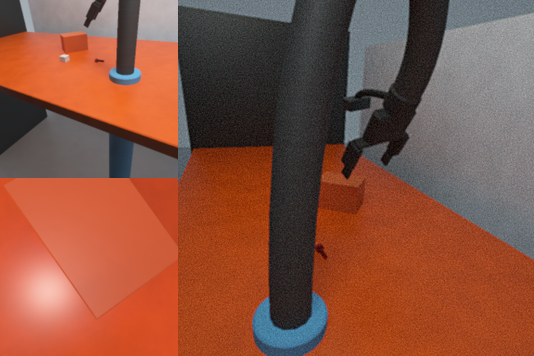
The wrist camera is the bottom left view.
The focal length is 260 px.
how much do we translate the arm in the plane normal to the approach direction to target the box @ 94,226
Needs 14 mm left and 37 mm up to point at the box @ 94,226.
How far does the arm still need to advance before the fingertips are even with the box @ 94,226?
Approximately 76 mm.
